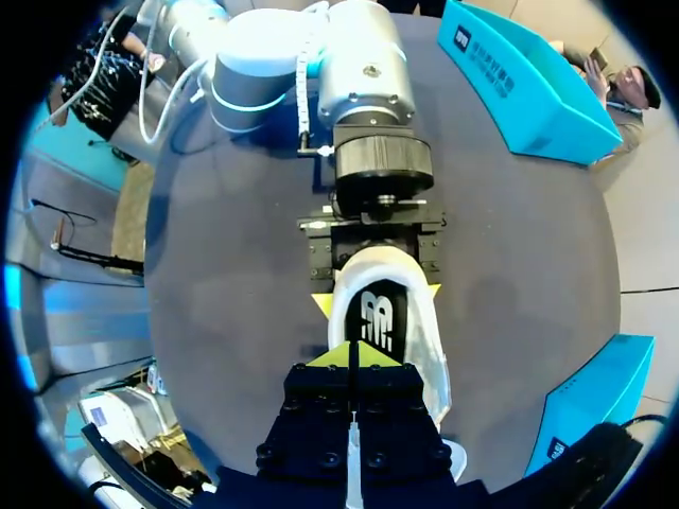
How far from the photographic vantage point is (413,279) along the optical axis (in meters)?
0.138

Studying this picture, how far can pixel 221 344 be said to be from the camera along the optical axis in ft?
0.796

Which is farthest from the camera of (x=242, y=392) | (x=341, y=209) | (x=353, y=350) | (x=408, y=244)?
(x=242, y=392)

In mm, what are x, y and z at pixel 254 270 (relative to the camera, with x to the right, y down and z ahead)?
(-123, 12, 253)

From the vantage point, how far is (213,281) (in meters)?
0.253

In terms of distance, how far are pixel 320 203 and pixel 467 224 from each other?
184mm

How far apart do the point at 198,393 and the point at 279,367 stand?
0.163 m

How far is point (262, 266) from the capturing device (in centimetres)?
25.4

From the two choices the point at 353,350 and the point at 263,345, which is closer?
the point at 353,350

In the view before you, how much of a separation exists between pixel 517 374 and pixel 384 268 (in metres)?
0.283

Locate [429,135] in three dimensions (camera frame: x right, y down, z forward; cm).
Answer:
(10.6, -18.0, 27.1)

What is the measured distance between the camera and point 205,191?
0.270 meters

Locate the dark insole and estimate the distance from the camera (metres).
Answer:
(377,316), 0.200 metres

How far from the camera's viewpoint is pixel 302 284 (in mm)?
250

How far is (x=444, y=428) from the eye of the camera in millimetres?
221

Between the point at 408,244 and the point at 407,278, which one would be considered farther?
the point at 408,244

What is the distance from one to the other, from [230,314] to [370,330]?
17.9 cm

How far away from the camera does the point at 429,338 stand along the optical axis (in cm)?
15.1
